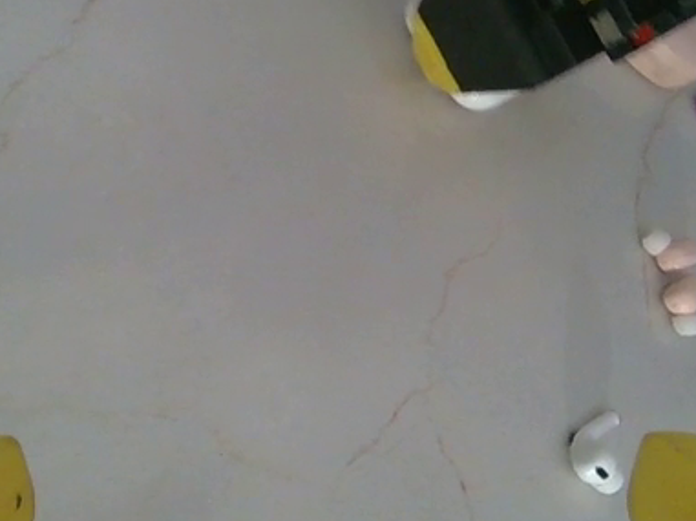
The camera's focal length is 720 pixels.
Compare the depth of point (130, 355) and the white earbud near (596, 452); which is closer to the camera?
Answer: point (130, 355)
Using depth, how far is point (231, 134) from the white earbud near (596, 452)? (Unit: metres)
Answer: 0.181
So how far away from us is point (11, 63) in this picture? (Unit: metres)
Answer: 0.225
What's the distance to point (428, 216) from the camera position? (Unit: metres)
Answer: 0.282
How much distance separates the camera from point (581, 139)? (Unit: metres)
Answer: 0.337
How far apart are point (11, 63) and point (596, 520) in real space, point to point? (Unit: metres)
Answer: 0.261
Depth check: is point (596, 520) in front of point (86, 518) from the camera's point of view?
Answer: no
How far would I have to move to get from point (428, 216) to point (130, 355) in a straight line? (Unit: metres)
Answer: 0.126
